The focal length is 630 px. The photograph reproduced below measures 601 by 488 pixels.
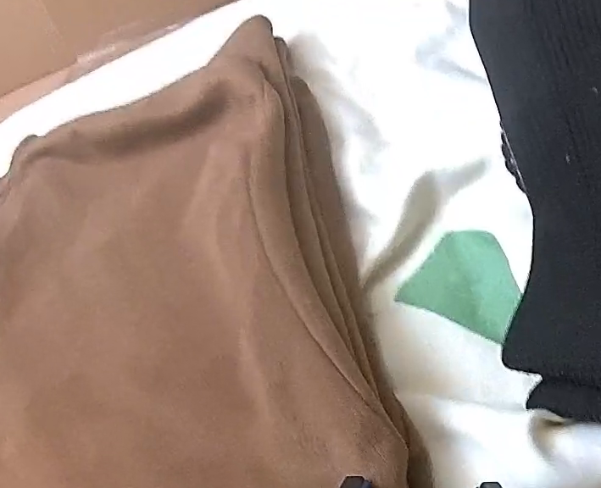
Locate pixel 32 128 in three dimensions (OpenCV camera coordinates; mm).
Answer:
(-230, -103, 496)

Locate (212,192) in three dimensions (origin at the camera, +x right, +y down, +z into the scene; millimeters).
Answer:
(-35, -21, 247)

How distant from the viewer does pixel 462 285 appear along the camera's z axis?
0.717ft

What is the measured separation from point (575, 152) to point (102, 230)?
0.654 feet

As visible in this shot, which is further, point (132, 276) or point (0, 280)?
point (0, 280)

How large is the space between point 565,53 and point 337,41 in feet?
0.660

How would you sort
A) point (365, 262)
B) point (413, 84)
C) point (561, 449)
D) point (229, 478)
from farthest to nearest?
point (413, 84)
point (365, 262)
point (229, 478)
point (561, 449)

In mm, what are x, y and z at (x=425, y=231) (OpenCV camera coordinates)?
(48, -5, 240)

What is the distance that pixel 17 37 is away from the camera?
594 mm

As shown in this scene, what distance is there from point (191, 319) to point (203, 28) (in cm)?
29.6

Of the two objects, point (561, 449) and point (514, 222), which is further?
point (514, 222)

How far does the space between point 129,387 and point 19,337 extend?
0.083 meters

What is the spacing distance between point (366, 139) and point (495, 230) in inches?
3.46

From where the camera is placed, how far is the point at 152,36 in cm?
53.9

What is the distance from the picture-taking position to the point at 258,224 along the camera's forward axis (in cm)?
21.7

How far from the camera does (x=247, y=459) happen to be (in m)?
0.178

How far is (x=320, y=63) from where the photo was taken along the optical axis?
34.5 centimetres

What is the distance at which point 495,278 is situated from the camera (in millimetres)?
211

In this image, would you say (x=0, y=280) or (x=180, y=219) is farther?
(x=0, y=280)

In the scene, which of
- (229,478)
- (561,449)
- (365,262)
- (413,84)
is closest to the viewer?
(561,449)

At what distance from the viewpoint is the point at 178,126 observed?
0.280 meters

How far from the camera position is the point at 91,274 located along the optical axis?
26.2 cm

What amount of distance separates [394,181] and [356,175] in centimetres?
2.1
